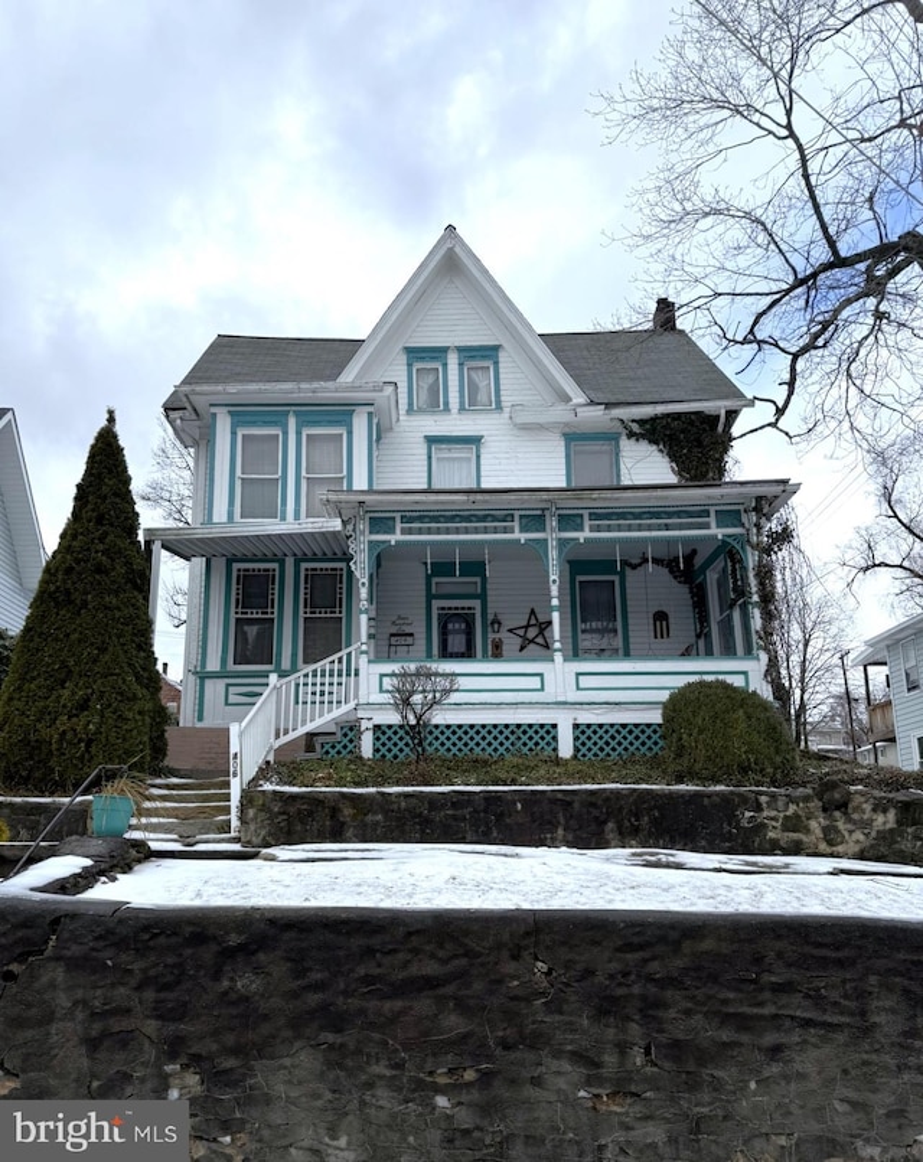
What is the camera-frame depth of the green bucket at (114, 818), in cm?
657.4
